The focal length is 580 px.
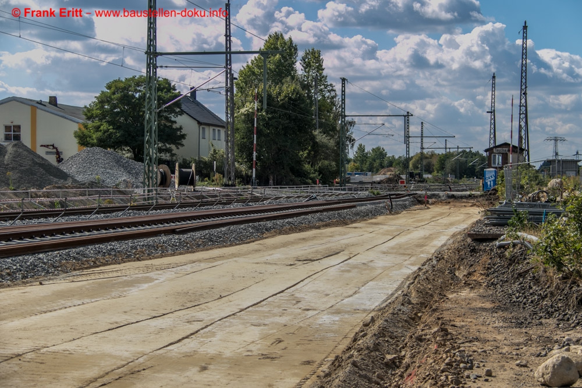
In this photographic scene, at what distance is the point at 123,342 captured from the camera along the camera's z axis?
7258mm

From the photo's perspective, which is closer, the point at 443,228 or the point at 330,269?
the point at 330,269

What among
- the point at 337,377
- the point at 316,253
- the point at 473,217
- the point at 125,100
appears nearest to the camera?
the point at 337,377

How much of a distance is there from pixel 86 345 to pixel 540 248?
22.1 ft

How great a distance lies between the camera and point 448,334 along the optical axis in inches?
292

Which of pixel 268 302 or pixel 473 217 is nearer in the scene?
pixel 268 302

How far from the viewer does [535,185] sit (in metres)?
21.9

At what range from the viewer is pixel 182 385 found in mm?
5840

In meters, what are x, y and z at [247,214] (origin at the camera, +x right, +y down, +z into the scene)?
(-1.96, 0.93, 25.78)

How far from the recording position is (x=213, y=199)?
1313 inches

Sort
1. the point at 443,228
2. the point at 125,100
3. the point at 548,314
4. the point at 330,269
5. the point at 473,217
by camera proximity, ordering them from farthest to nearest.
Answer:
the point at 125,100 → the point at 473,217 → the point at 443,228 → the point at 330,269 → the point at 548,314

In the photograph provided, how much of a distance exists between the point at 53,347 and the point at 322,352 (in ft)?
10.7

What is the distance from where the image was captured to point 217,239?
60.2ft

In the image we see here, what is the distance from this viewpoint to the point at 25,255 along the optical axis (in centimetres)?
1275

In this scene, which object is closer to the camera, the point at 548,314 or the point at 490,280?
the point at 548,314

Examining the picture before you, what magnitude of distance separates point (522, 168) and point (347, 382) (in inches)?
809

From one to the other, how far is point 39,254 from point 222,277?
4.21 m

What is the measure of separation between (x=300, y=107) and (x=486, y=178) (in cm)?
2435

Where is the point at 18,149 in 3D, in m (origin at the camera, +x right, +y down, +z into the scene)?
(-18.34, -2.98, 38.91)

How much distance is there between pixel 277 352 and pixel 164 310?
266cm

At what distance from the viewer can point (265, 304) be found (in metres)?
9.93

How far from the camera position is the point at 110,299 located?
32.2 ft

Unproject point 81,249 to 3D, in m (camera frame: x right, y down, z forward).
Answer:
(-5.07, 1.34, 14.01)
